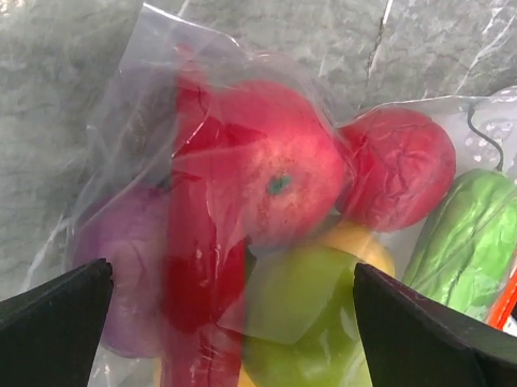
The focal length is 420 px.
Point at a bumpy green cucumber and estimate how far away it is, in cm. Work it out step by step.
Position in the image: (466, 248)
Endpoints: (427, 220), (512, 256)
Size in pixels = √((512 - 427)² + (256 - 220)²) = 92 px
True size ≈ 4.5 cm
Distance from the camera = focal length × true size / size in pixels = 420 × 4.5 / 92 = 20.5 cm
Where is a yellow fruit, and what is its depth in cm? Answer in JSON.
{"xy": [349, 237], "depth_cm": 19.0}
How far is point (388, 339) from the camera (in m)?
0.113
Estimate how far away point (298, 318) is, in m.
0.152
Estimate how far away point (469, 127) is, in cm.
21.8
